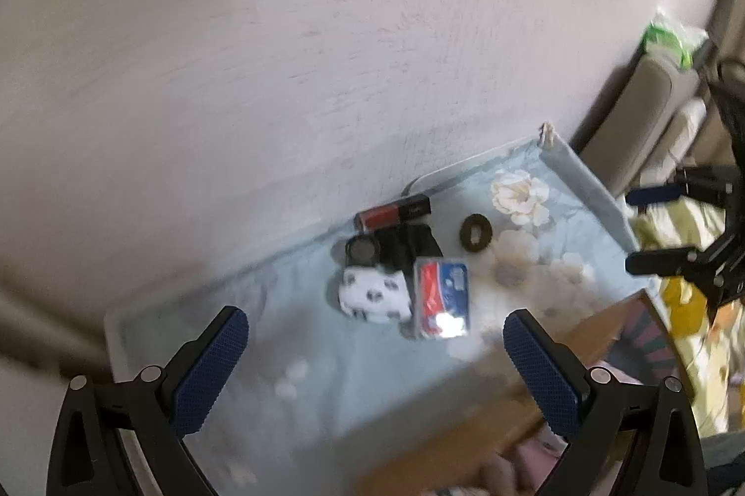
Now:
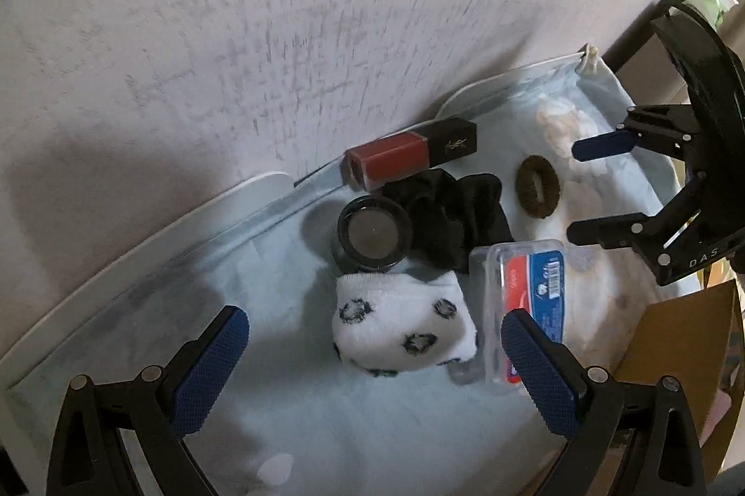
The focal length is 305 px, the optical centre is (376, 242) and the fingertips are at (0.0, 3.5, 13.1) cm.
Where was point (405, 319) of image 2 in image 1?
[369, 285]
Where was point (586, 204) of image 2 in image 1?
[520, 245]
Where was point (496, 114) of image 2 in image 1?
[454, 188]
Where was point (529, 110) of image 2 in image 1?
[484, 183]
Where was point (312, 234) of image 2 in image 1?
[336, 253]
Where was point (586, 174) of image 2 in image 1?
[526, 224]
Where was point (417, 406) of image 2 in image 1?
[381, 347]
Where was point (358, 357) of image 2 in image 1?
[346, 301]
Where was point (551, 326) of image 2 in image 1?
[458, 306]
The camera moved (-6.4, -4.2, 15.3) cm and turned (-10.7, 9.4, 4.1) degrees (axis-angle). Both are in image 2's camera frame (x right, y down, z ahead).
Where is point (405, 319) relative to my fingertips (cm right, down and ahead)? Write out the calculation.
In image 1: (369, 285)
Lens distortion: small
Without the rotation = (369, 285) rotated by (10.7, -9.4, -4.1) degrees = (320, 230)
Parallax in y = 230 - 319 = -89 px
Pixels from centre = 230 - 242 = -12 px
Depth = (focal length * move down - pixels from centre * move ahead) / parallax = (305 * (-4.2) - (-12) * 15.3) / (-89) = (-1281 - (-183.6)) / (-89) = -1097.4 / (-89) = 12.3 cm
Right of the camera = (x - centre x) * depth / focal length = (405 - 376) * 12.3 / 305 = 1.2 cm
Down from the camera = (y - centre y) * depth / focal length = (319 - 242) * 12.3 / 305 = 3.1 cm
Offset = (right, down, depth) - fingertips = (1.2, 3.1, 12.3) - (0.0, 3.5, 13.1) = (1.2, -0.4, -0.8) cm
Would the fingertips close on that exact spot? yes
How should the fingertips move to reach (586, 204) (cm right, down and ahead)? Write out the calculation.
In image 1: (520, 245)
Lens distortion: too large to triangulate
Estimated depth ≈ 21.3 cm
Right of the camera ≈ 17.8 cm
Down from the camera ≈ -3.2 cm
Offset = (right, down, depth) - fingertips = (17.8, -3.2, 21.3) - (0.0, 3.5, 13.1) = (17.8, -6.7, 8.2) cm
Would the fingertips close on that exact spot? no
